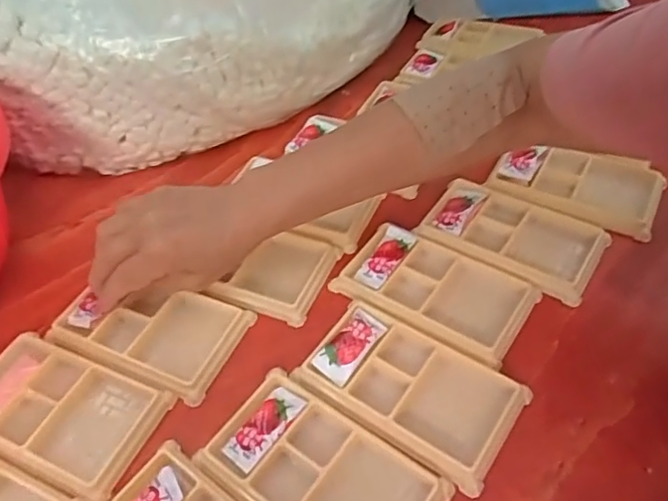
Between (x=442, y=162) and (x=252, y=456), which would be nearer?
(x=252, y=456)

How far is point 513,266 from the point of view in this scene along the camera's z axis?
42.6 centimetres

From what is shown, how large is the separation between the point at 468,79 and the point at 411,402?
0.725 ft

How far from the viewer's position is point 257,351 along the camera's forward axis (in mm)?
402

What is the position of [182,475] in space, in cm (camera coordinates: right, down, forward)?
(-9.1, 13.4, 33.8)

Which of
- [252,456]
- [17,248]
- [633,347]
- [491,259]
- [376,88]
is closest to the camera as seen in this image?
[252,456]

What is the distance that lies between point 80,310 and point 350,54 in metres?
0.361

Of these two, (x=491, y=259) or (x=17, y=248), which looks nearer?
(x=491, y=259)

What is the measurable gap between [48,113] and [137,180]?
9.4 cm

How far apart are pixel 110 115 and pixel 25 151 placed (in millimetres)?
105

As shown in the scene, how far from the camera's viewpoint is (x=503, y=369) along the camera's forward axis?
1.240 feet

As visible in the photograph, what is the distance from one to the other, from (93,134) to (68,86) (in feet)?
0.150

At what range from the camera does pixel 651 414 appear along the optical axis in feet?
1.148

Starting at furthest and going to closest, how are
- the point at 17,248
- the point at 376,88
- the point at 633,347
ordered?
1. the point at 376,88
2. the point at 17,248
3. the point at 633,347

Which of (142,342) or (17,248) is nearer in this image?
(142,342)

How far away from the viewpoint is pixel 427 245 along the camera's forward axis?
0.443 metres

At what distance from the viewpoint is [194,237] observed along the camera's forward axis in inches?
15.35

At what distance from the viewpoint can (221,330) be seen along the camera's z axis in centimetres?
41.4

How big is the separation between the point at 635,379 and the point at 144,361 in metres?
0.330

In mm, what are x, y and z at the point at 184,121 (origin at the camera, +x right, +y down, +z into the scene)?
(-138, -118, 520)

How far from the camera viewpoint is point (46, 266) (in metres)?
0.469

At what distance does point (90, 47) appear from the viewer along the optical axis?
47.2 cm

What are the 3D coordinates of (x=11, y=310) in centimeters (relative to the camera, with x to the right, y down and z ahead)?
(-25.1, 4.7, 44.0)
